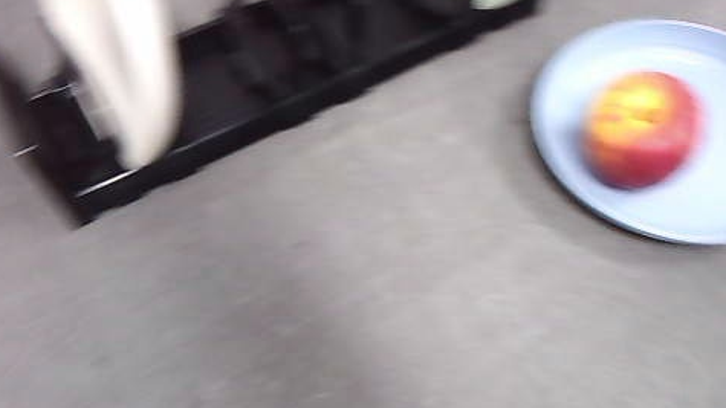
check: width of the apple at (x=642, y=127) < 5.3 centimetres? Return a boolean. False
What's the camera depth reading for the apple at (x=642, y=127)? Roughly is fine. Don't use digits. Forty-four centimetres.
